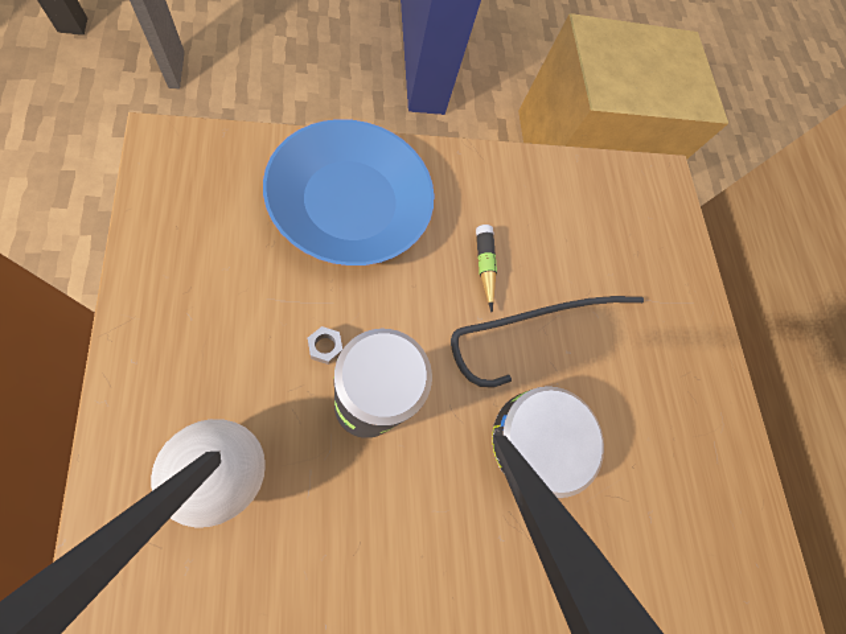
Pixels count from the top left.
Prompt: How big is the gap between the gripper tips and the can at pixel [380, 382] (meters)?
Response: 0.082 m.

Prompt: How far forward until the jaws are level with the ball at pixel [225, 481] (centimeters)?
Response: 11.1 cm.

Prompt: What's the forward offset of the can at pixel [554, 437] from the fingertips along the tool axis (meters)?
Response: 0.184 m.

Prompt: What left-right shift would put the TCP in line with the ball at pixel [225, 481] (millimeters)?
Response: 95 mm left.

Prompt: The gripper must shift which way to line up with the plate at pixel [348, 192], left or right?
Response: Left.

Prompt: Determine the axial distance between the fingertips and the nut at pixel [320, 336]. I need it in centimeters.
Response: 21.2 cm.

